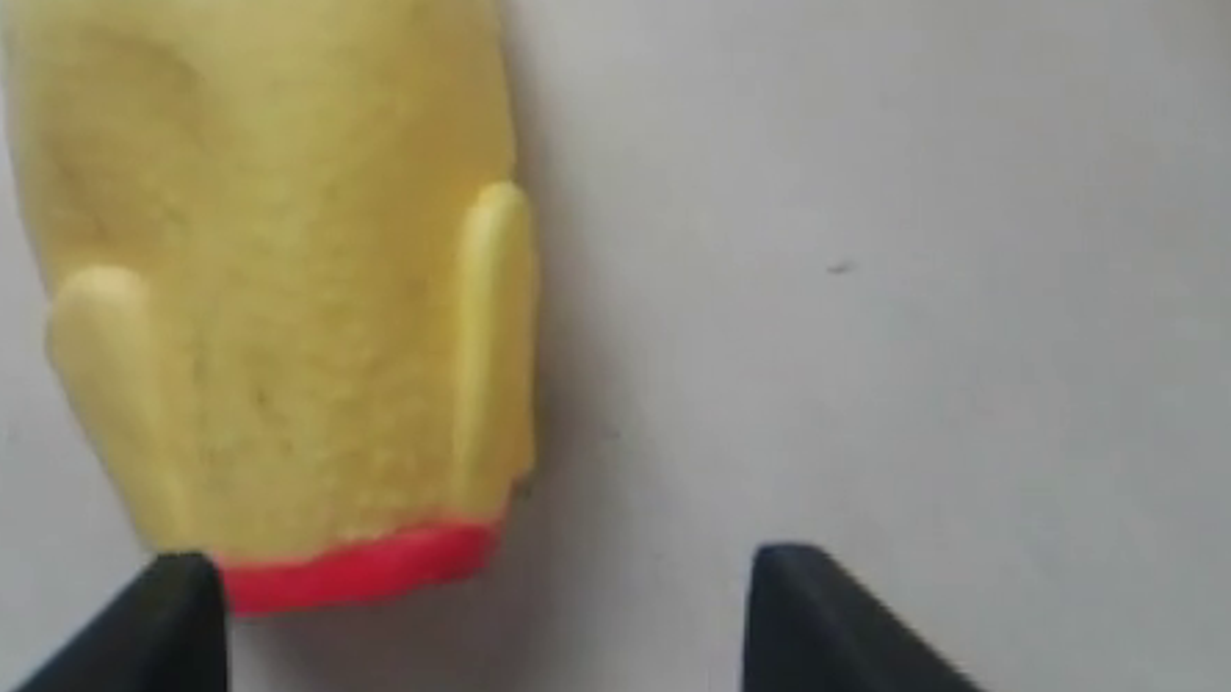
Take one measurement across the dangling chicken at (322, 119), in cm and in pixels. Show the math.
True size: about 7.8 cm
Edge pixels: (18, 167), (507, 90)
Size in the image = sqrt((507 - 18)^2 + (167 - 90)^2) = 495 px
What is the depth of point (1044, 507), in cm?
24.2
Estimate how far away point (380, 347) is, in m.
0.20
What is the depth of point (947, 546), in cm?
24.1
